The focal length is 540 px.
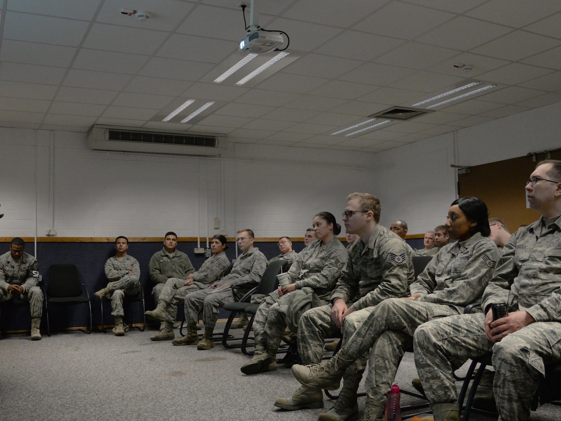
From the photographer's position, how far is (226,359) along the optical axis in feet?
15.8

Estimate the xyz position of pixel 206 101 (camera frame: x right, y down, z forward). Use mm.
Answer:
(-942, -1379, 7023)

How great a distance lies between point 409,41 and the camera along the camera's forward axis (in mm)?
5131

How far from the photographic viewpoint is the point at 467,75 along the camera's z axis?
607 cm

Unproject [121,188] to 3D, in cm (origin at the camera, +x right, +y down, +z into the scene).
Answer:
(-248, -34, 857)

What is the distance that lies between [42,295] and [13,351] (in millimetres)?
1413

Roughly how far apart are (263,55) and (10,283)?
4.32 metres

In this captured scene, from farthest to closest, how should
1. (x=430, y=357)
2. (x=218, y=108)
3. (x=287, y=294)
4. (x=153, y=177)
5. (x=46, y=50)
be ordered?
1. (x=153, y=177)
2. (x=218, y=108)
3. (x=46, y=50)
4. (x=287, y=294)
5. (x=430, y=357)

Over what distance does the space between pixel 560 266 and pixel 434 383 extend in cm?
70

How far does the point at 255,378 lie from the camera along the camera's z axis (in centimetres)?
396

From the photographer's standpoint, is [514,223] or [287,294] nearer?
[287,294]

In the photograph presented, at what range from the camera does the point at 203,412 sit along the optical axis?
3035 millimetres

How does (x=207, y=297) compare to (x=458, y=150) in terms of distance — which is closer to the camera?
(x=207, y=297)

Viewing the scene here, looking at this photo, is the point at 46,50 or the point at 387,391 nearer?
the point at 387,391

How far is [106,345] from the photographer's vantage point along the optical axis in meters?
5.96

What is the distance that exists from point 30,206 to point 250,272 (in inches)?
158

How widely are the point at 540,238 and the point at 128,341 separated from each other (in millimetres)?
5005

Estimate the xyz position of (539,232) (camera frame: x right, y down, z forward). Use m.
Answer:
(1.15, 0.10, 2.39)

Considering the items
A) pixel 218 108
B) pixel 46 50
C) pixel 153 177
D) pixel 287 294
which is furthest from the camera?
pixel 153 177

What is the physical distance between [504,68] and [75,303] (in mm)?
5773

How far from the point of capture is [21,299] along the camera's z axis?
678 cm

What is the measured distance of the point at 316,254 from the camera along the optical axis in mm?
4457

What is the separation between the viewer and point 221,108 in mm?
7335
